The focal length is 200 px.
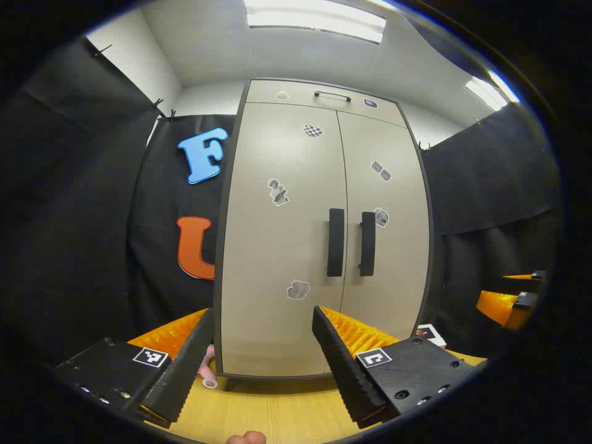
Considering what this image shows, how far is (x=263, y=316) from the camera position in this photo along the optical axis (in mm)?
353

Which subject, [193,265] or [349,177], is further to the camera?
[193,265]

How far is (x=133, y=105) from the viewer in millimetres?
491

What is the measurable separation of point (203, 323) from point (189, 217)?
0.754 metres

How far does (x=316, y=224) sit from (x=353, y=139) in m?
0.271

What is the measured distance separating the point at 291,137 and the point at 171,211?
0.639 metres

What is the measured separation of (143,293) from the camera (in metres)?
0.626

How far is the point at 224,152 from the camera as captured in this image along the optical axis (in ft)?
2.794

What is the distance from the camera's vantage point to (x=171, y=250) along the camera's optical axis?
0.703 m

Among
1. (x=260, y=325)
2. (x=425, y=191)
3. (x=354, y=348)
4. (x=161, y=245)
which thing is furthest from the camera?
(x=161, y=245)

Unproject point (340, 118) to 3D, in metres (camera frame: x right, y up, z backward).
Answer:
(0.127, 0.311, -0.454)

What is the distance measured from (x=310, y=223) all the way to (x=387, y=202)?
19.7cm

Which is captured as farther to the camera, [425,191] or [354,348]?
[425,191]

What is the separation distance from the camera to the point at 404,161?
454 mm

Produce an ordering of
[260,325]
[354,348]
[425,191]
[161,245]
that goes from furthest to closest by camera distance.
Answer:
[161,245]
[425,191]
[260,325]
[354,348]

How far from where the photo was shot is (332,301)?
0.380 meters

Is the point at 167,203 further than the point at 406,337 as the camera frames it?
Yes

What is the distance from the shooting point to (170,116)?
805 millimetres

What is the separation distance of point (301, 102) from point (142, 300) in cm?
106.2

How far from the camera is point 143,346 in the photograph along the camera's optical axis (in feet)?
0.193

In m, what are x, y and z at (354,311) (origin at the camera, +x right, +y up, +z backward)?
(0.137, -0.223, -0.388)

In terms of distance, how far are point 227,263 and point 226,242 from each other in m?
0.048

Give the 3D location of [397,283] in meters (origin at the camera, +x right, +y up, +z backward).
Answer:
(0.244, -0.160, -0.402)
